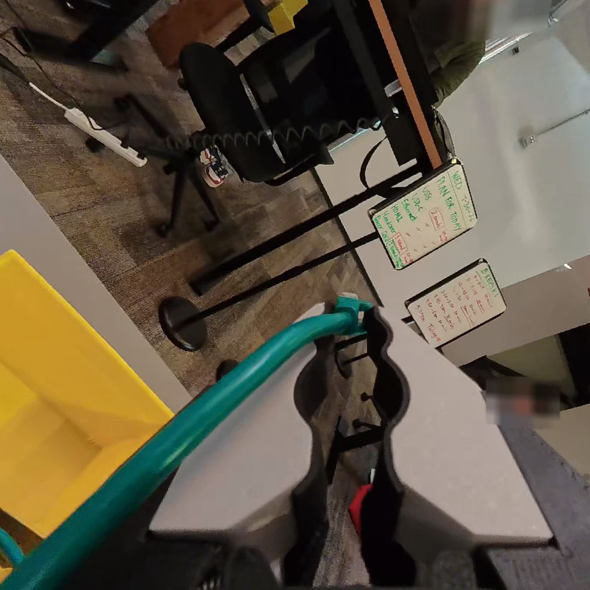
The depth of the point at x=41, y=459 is 0.40 metres.
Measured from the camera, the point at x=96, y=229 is 1.63 metres away.
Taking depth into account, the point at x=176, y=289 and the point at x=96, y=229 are 0.38 metres apart.
